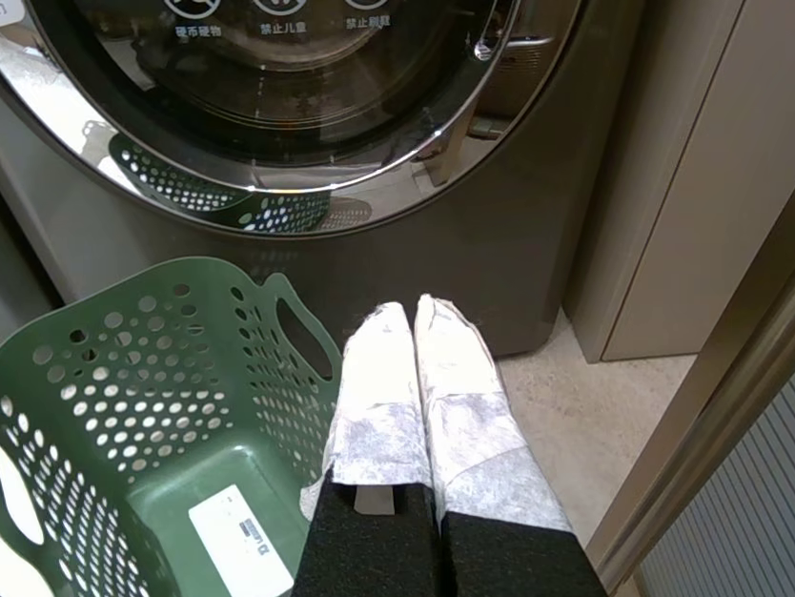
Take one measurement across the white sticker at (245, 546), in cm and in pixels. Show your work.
Real size ≈ 6.8 cm
Endpoints: (215, 565), (265, 535)
Apparent size = √((265 - 215)² + (565 - 535)²) = 58 px
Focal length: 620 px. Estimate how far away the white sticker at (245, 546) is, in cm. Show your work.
Distance = focal length · real size / apparent size = 620 · 6.8 / 58 = 72.7 cm
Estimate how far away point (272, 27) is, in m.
0.52
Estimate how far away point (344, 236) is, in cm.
68.5
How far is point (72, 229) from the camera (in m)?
0.67
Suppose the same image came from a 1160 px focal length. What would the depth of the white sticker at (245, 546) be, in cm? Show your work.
Distance = focal length · real size / apparent size = 1160 · 6.8 / 58 = 136.0 cm
